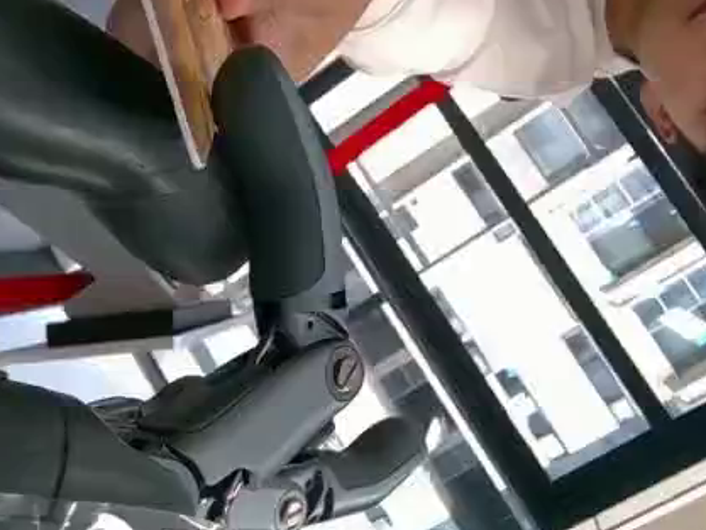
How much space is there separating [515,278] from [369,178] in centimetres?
80.7

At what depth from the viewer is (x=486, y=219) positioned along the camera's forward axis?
336.0 centimetres

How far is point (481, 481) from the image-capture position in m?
3.45

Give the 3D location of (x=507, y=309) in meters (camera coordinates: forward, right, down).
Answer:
(3.353, 0.684, 0.196)

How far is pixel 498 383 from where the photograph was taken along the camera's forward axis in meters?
3.37

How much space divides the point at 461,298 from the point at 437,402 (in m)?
0.51

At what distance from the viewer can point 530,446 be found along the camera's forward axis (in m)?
3.34

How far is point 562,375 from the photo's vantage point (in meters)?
3.31

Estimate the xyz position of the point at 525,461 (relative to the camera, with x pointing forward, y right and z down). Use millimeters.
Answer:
(3334, 760, 872)

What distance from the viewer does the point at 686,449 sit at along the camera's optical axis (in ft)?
10.41

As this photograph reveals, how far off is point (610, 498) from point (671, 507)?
0.36 meters

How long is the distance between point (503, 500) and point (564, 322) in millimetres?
869

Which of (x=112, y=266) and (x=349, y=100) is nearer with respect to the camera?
(x=112, y=266)

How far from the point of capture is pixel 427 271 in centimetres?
342.7

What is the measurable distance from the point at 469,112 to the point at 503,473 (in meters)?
1.62

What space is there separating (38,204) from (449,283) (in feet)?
7.96

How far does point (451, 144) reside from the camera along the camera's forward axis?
3388mm

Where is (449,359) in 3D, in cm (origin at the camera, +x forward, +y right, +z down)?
(338.2, 43.1, 42.9)

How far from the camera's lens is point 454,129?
3378mm
